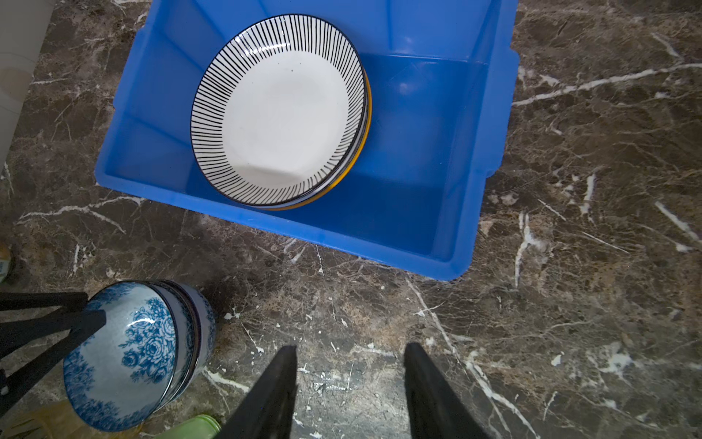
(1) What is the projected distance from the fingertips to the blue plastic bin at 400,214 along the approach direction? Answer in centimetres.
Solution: 18.3 cm
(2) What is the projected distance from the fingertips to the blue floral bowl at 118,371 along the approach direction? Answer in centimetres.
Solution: 10.0 cm
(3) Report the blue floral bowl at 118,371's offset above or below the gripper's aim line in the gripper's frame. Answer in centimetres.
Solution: down by 15.9 cm
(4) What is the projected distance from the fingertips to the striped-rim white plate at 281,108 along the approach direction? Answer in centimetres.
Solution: 25.9 cm
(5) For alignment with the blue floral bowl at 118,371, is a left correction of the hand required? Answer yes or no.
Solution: yes
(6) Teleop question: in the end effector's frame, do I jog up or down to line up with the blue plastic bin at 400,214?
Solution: down
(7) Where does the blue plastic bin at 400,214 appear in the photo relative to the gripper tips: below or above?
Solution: above
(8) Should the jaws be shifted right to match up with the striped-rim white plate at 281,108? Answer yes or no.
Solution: no
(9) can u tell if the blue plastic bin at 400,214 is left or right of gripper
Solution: right
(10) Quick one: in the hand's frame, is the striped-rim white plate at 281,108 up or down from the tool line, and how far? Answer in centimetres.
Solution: up by 6.3 cm
